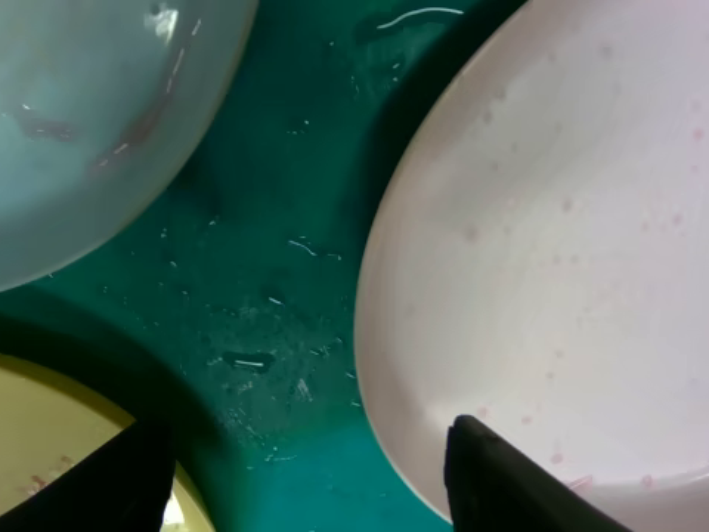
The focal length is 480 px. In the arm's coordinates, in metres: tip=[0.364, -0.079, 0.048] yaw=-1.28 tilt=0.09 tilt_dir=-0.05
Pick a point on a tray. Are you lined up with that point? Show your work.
Tray: pixel (265, 266)
Spot straight below the gripper: (302, 318)
Error right in the image ≈ -0.011 m
Error up in the image ≈ 0.017 m
Image right, in the arm's axes = (cos(yaw), sin(yaw)) = (cos(-1.28), sin(-1.28)) = (0.287, -0.958)
Image up, in the arm's axes = (-sin(yaw), cos(yaw)) = (0.958, 0.287)
Move = error right * image right + error up * image up = -0.011 * (0.287, -0.958) + 0.017 * (0.958, 0.287) = (0.013, 0.015) m
New position = tip + move = (0.364, -0.079) + (0.013, 0.015) = (0.377, -0.064) m
Distance to move = sqrt(0.013^2 + 0.015^2) = 0.01985 m
Lined up (within 0.02 m)? 0.01985 < 0.02, so yes
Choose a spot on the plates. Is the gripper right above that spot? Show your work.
Plates: pixel (575, 222)
Spot straight below the gripper: (302, 318)
Error right in the image ≈ 0.075 m
Error up in the image ≈ 0.031 m
Image right, in the arm's axes = (cos(yaw), sin(yaw)) = (cos(-1.28), sin(-1.28)) = (0.287, -0.958)
Image up, in the arm's axes = (-sin(yaw), cos(yaw)) = (0.958, 0.287)
Move = error right * image right + error up * image up = 0.075 * (0.287, -0.958) + 0.031 * (0.958, 0.287) = (0.051, -0.063) m
New position = tip + move = (0.364, -0.079) + (0.051, -0.063) = (0.415, -0.142) m
Distance to move = sqrt(0.051^2 + (-0.063)^2) = 0.081 m
Lined up (within 0.02 m)? 0.081 >= 0.02, so no
